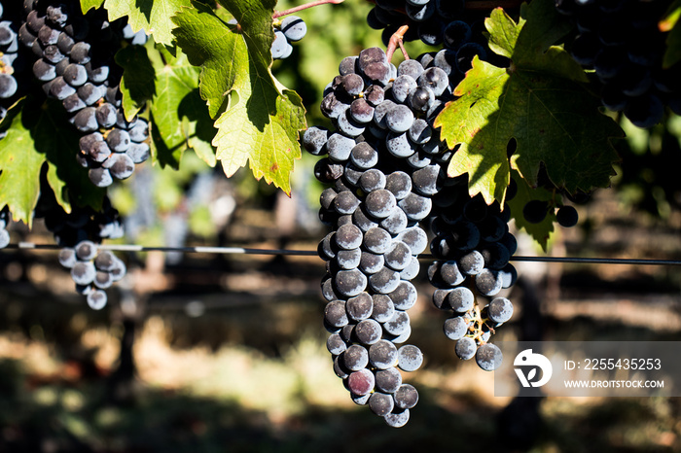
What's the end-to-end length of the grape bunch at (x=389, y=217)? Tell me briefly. Approximately 0.186 meters.
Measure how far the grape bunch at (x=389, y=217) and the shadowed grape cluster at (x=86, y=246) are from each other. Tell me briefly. ~0.228 meters
